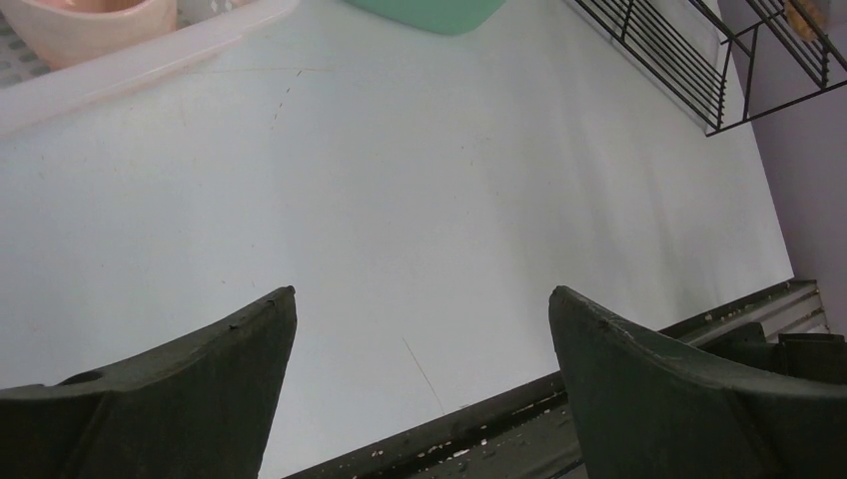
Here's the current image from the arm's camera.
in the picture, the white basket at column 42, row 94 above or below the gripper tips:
above
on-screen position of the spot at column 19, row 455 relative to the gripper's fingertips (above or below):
below
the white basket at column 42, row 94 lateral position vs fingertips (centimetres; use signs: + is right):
-17
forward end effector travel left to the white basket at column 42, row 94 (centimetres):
9
